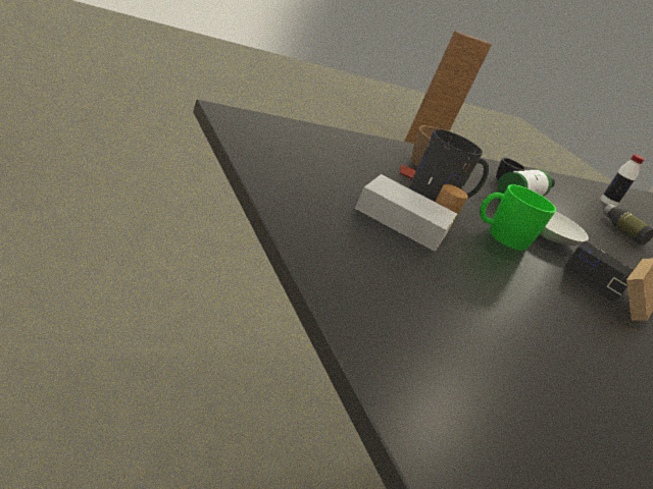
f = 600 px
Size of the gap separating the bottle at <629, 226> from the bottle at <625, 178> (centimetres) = 12.4
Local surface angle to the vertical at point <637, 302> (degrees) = 0
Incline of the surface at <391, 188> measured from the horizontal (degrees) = 0
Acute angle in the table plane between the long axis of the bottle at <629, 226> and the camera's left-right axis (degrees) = 61
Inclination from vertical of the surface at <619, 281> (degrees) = 0
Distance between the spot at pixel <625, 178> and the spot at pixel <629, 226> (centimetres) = 21.2
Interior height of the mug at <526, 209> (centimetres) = 8.7
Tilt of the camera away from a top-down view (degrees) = 62
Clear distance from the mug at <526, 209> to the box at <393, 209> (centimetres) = 9.2
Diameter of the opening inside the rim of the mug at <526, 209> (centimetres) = 8.8
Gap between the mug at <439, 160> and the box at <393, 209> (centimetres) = 5.5
